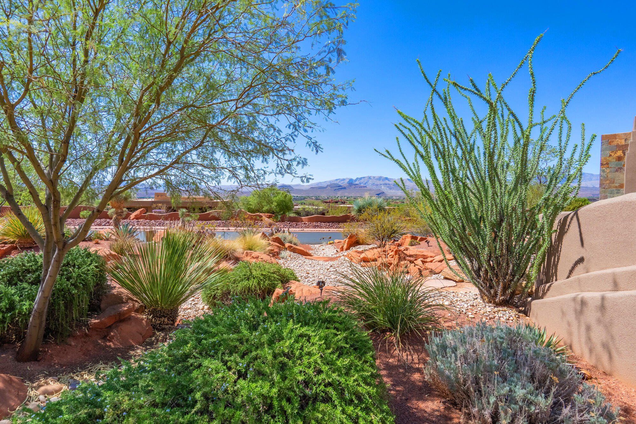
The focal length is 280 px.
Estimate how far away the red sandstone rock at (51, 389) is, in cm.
212.0
